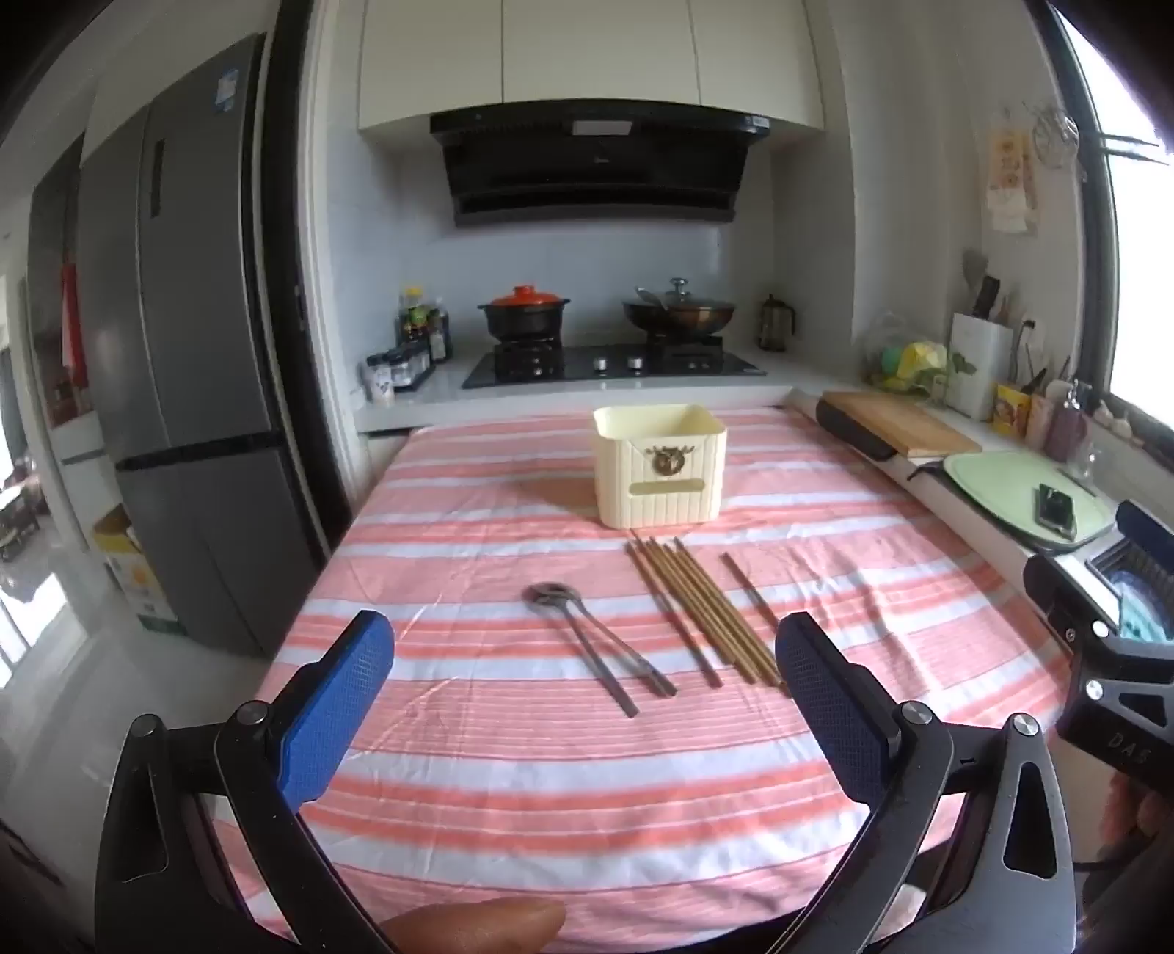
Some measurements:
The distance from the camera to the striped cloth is 0.28 meters.
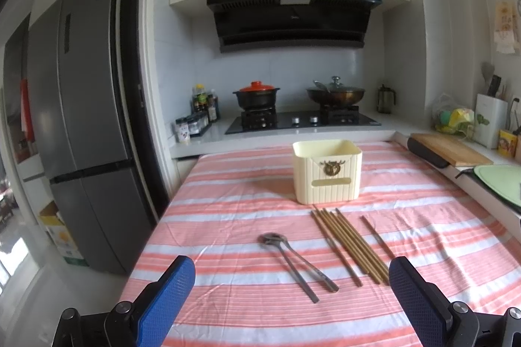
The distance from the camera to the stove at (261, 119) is 1.13 meters.
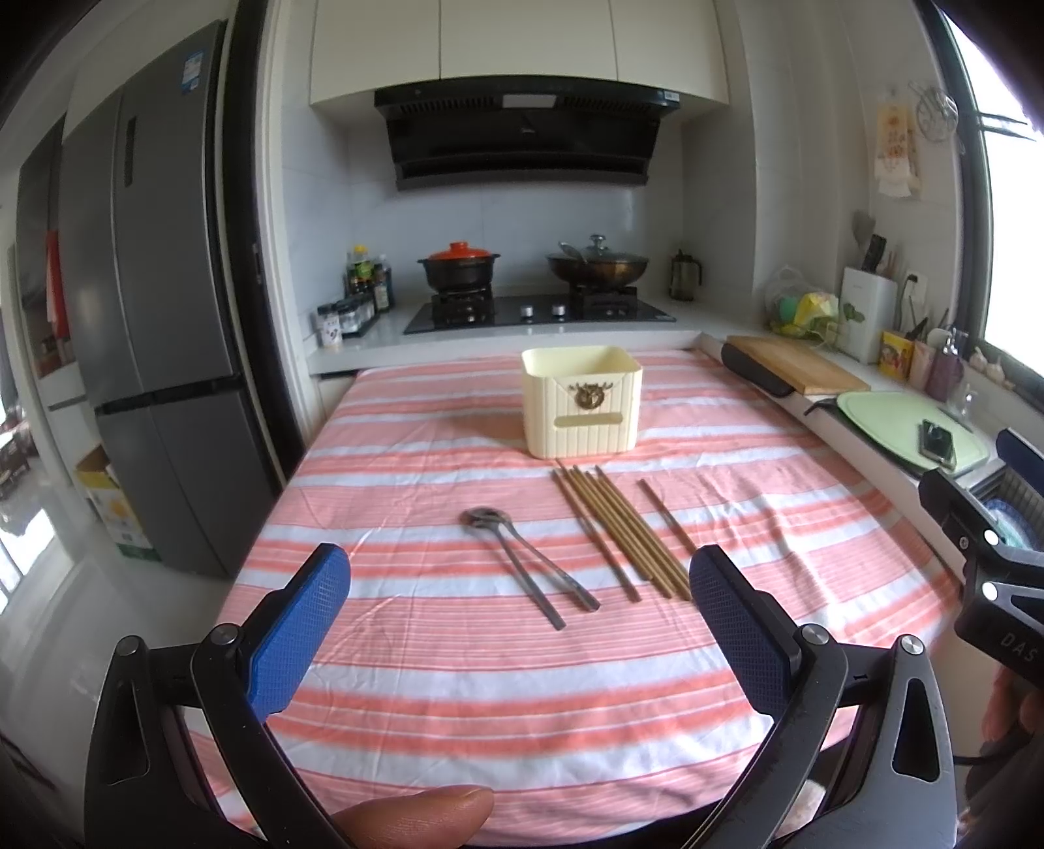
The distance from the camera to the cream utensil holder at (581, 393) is 0.52 meters.
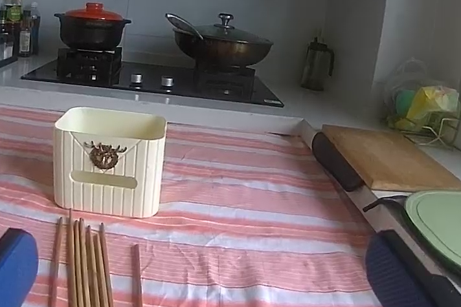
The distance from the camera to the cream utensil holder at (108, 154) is 0.54 meters.
